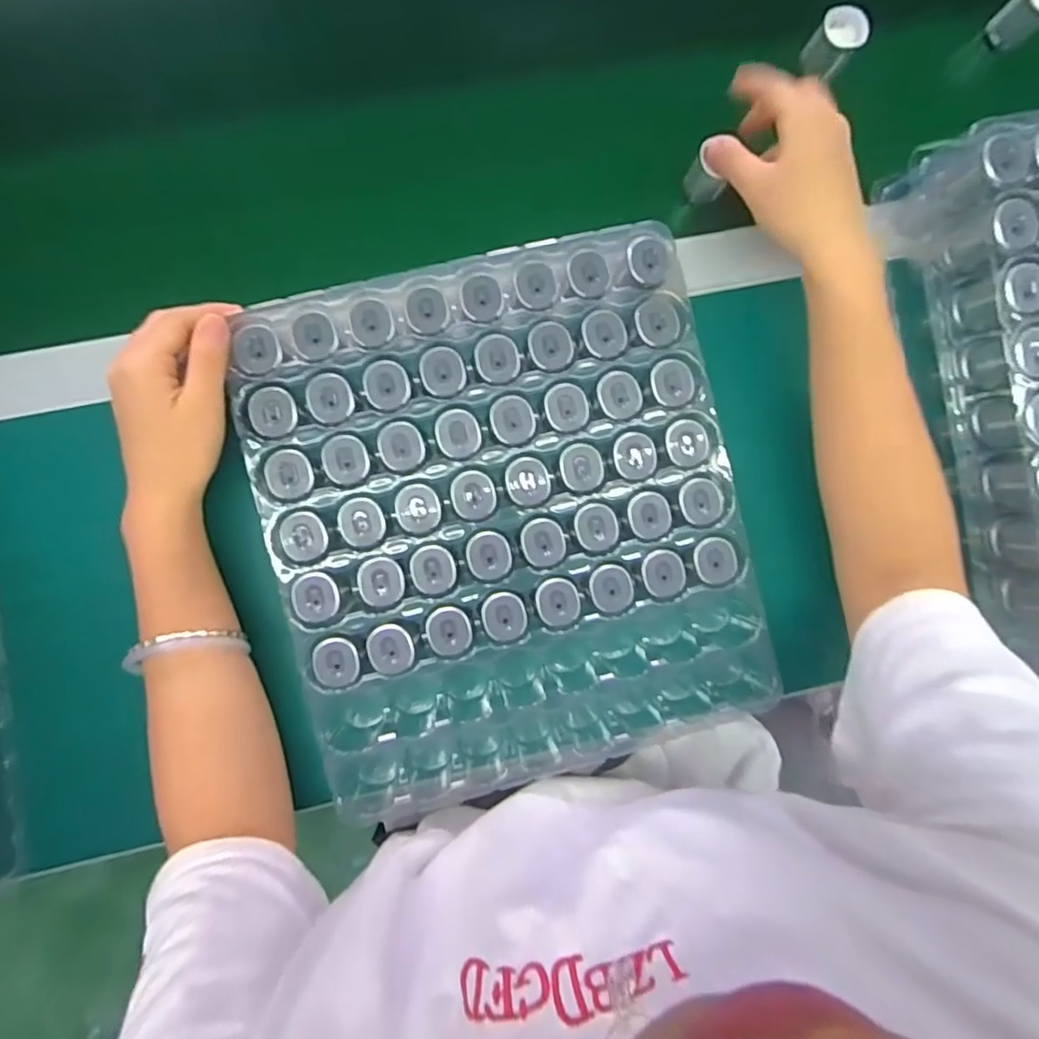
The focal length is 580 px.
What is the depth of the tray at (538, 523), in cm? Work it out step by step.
Edge pixels: (436, 265), (565, 774)
Real size ≈ 34.3 cm
Apparent size = √((565 − 436)² + (774 − 265)²) = 525 px
Depth = focal length × real size ÷ apparent size = 580 × 34.3 ÷ 525 = 37.9 cm
